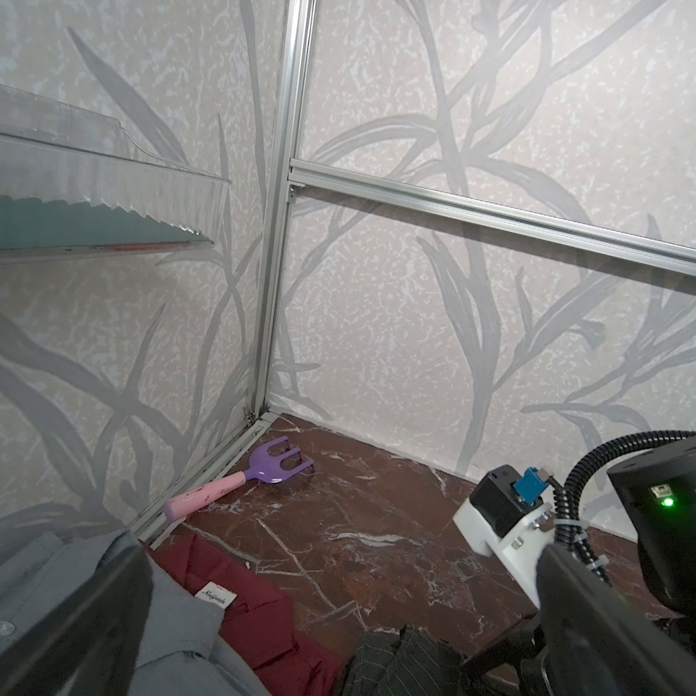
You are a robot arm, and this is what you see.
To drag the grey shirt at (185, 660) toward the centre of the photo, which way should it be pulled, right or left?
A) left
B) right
B)
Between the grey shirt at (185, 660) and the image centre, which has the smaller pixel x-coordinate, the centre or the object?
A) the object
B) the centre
A)
